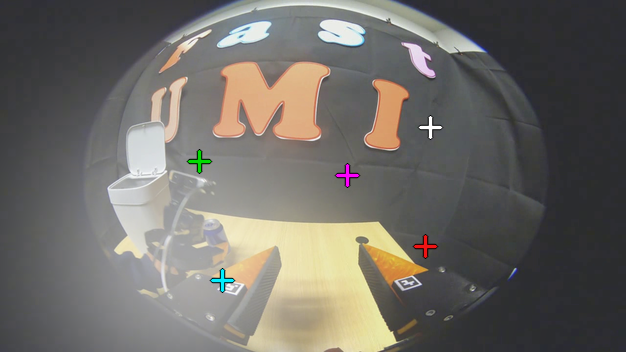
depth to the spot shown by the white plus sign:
49.8 cm.
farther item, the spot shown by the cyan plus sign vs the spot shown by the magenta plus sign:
The spot shown by the magenta plus sign.
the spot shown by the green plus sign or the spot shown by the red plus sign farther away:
The spot shown by the red plus sign.
